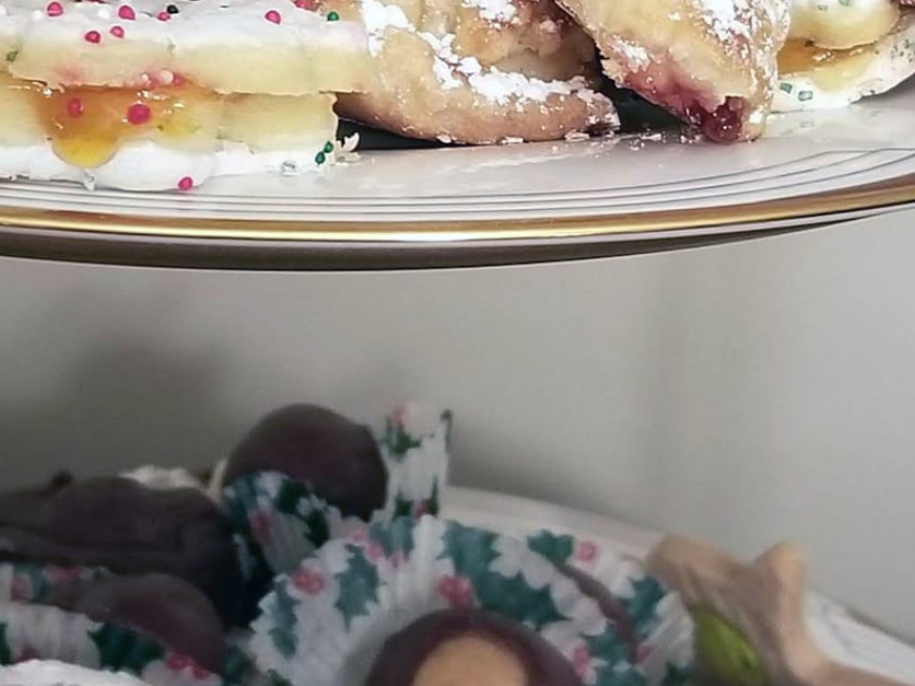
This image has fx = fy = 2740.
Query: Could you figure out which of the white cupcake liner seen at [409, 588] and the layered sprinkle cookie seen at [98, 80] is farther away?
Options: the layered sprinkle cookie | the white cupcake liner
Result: the white cupcake liner
